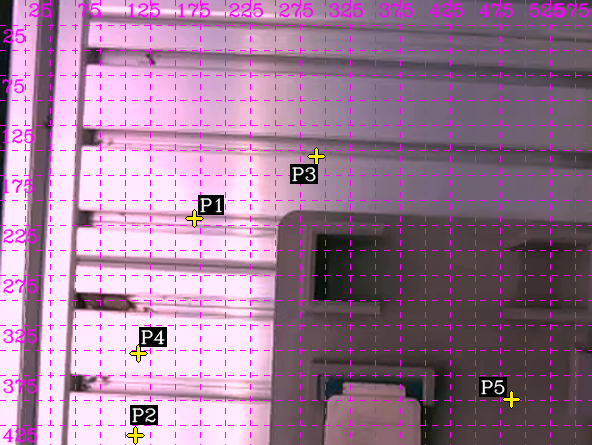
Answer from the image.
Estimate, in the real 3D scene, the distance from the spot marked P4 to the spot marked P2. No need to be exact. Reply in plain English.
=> The vector from the spot marked P4 to the spot marked P2 has a length of 0.04 metres.
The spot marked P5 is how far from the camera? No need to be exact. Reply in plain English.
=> The spot marked P5 is at a depth of 0.30 metres.
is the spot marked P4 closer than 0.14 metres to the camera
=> No.
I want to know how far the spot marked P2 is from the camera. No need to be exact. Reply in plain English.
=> The camera's distance to the spot marked P2 comes out to 0.32 metres.
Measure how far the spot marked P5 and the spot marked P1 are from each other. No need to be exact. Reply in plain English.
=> As the crow flies, the spot marked P5 to the spot marked P1 is 0.17 metres.
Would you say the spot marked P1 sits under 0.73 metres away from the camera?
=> Yes.
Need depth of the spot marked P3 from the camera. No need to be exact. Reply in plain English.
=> In camera coordinates, the spot marked P3 has a depth of 0.33 metres.
